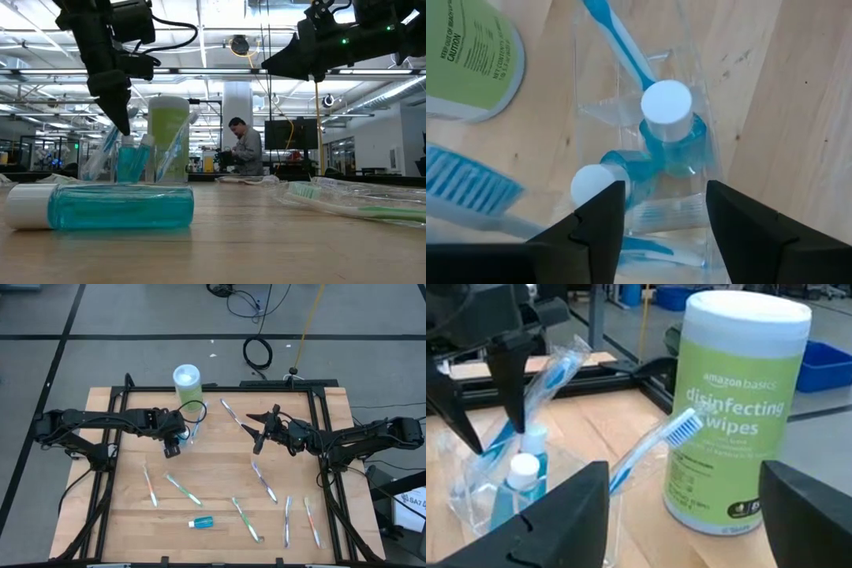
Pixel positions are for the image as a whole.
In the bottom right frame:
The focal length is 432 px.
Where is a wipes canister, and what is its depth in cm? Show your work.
Pixel: (737, 415)
Edge pixels: (674, 402), (784, 423)
Span in the image = √((784 - 674)² + (423 - 402)²) = 112 px
True span ≈ 9.6 cm
Distance from the camera = focal length · true span / span in the image = 432 · 9.6 / 112 = 37.0 cm
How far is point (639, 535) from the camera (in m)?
0.405
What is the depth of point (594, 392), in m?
0.689
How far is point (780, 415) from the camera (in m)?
0.364
